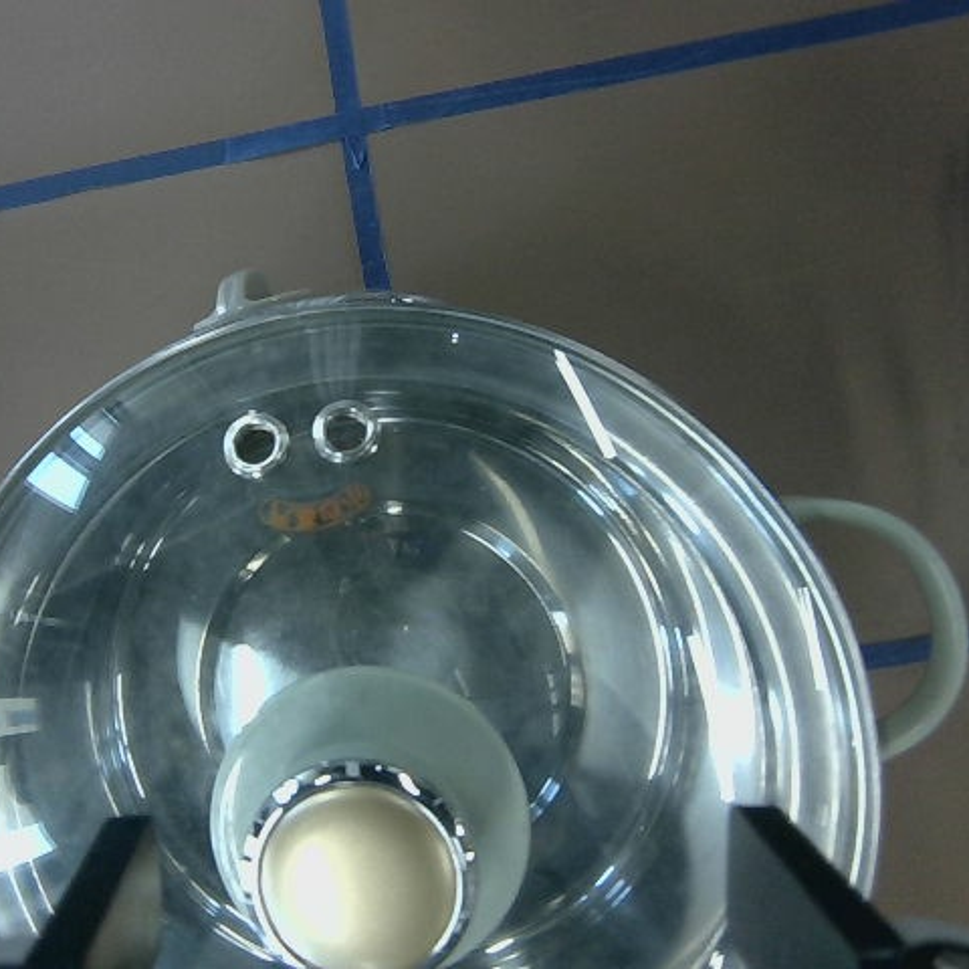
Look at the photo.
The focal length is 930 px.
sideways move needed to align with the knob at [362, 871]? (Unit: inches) Left 0.5 inches
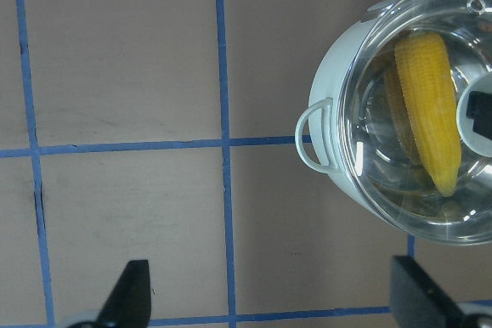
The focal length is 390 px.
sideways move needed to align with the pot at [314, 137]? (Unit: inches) Right 2.9 inches
